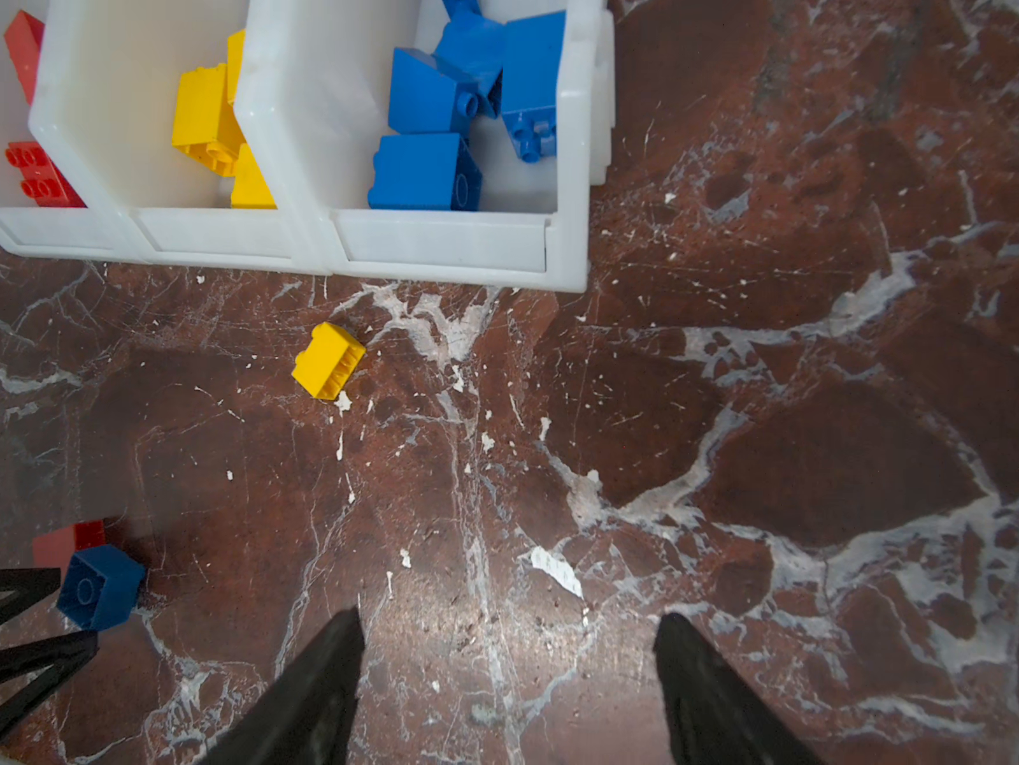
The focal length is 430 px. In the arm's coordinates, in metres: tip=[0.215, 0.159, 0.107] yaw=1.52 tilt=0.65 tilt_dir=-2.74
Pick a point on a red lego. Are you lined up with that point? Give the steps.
Red lego: pixel (23, 36)
Spot straight below the gripper: (570, 532)
Error right in the image ≈ -0.285 m
Error up in the image ≈ 0.245 m
Image right, in the arm's axes = (cos(yaw), sin(yaw)) = (cos(1.52), sin(1.52)) = (0.051, 0.999)
Image up, in the arm's axes = (-sin(yaw), cos(yaw)) = (-0.999, 0.051)
Move = error right * image right + error up * image up = -0.285 * (0.051, 0.999) + 0.245 * (-0.999, 0.051) = (-0.259, -0.272) m
Target = tip + move = (0.215, 0.159) + (-0.259, -0.272) = (-0.044, -0.113) m
Distance to move = sqrt((-0.259)^2 + (-0.272)^2) = 0.376 m
Lined up (within 0.02 m)? 0.376 >= 0.02, so no
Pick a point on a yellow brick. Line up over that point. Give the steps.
Yellow brick: pixel (248, 195)
Spot straight below the gripper: (570, 532)
Error right in the image ≈ -0.150 m
Error up in the image ≈ 0.151 m
Image right, in the arm's axes = (cos(yaw), sin(yaw)) = (cos(1.52), sin(1.52)) = (0.051, 0.999)
Image up, in the arm's axes = (-sin(yaw), cos(yaw)) = (-0.999, 0.051)
Move = error right * image right + error up * image up = -0.150 * (0.051, 0.999) + 0.151 * (-0.999, 0.051) = (-0.158, -0.142) m
Target = tip + move = (0.215, 0.159) + (-0.158, -0.142) = (0.057, 0.017) m
Distance to move = sqrt((-0.158)^2 + (-0.142)^2) = 0.212 m
Lined up to begin with (within 0.02 m)? 0.212 >= 0.02, so no
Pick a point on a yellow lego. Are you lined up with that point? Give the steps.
Yellow lego: pixel (325, 364)
Spot straight below the gripper: (570, 532)
Error right in the image ≈ -0.118 m
Error up in the image ≈ 0.073 m
Image right, in the arm's axes = (cos(yaw), sin(yaw)) = (cos(1.52), sin(1.52)) = (0.051, 0.999)
Image up, in the arm's axes = (-sin(yaw), cos(yaw)) = (-0.999, 0.051)
Move = error right * image right + error up * image up = -0.118 * (0.051, 0.999) + 0.073 * (-0.999, 0.051) = (-0.079, -0.114) m
Target = tip + move = (0.215, 0.159) + (-0.079, -0.114) = (0.136, 0.045) m
Distance to move = sqrt((-0.079)^2 + (-0.114)^2) = 0.139 m
Lined up (within 0.02 m)? 0.139 >= 0.02, so no
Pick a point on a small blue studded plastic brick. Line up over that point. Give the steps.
Small blue studded plastic brick: pixel (427, 173)
Spot straight below the gripper: (570, 532)
Error right in the image ≈ -0.052 m
Error up in the image ≈ 0.145 m
Image right, in the arm's axes = (cos(yaw), sin(yaw)) = (cos(1.52), sin(1.52)) = (0.051, 0.999)
Image up, in the arm's axes = (-sin(yaw), cos(yaw)) = (-0.999, 0.051)
Move = error right * image right + error up * image up = -0.052 * (0.051, 0.999) + 0.145 * (-0.999, 0.051) = (-0.148, -0.045) m
Target = tip + move = (0.215, 0.159) + (-0.148, -0.045) = (0.067, 0.114) m
Distance to move = sqrt((-0.148)^2 + (-0.045)^2) = 0.155 m
Lined up to begin with (within 0.02 m)? 0.155 >= 0.02, so no
